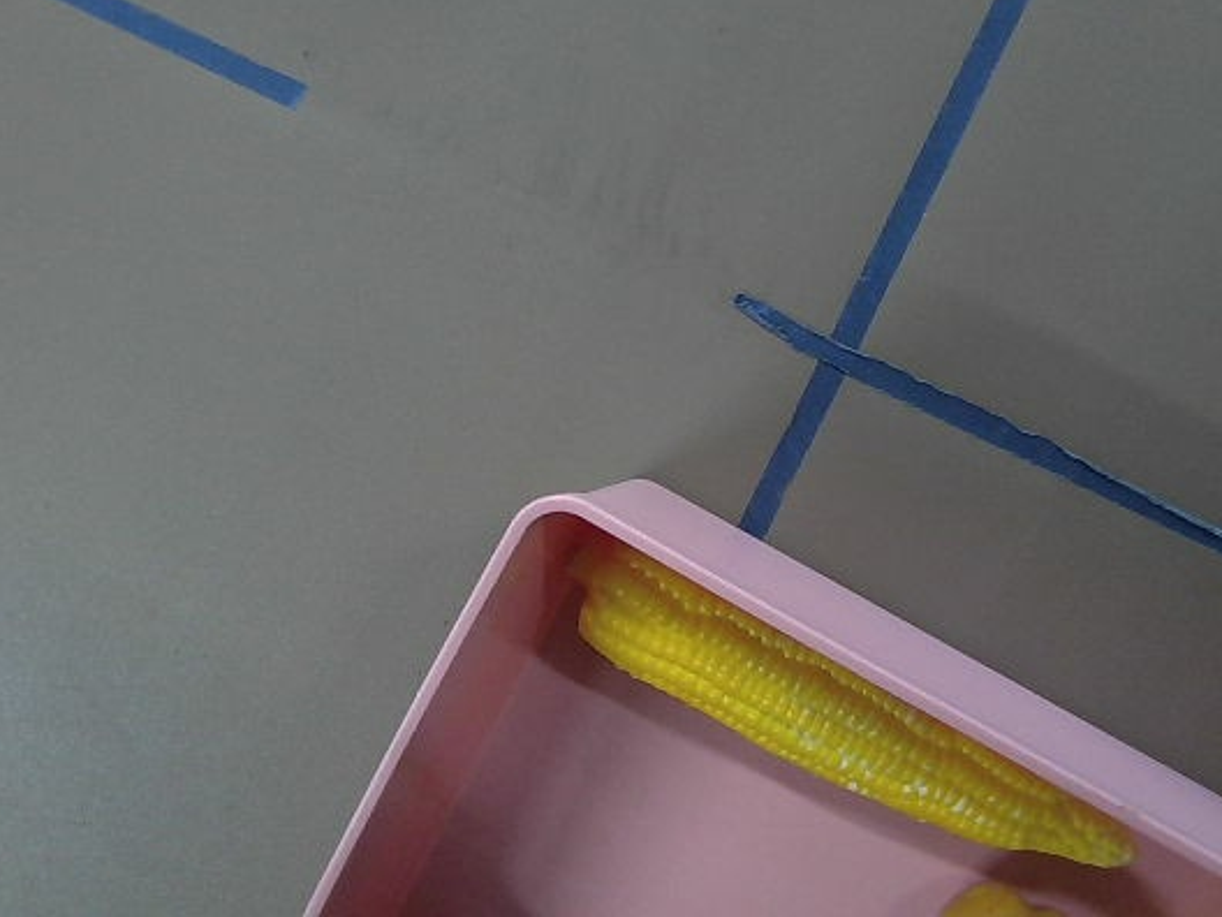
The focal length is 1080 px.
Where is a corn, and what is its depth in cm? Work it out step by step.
Position in the image: (658, 626)
Edges: (578, 580), (1070, 858)
Span in pixels = sqrt((1070 - 578)**2 + (858 - 580)**2) = 565 px
Real span ~ 16.7 cm
Depth = focal length * real span / span in pixels = 1080 * 16.7 / 565 = 31.9 cm
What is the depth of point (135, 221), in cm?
38.4
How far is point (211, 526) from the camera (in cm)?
38.6
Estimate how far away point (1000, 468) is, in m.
0.35
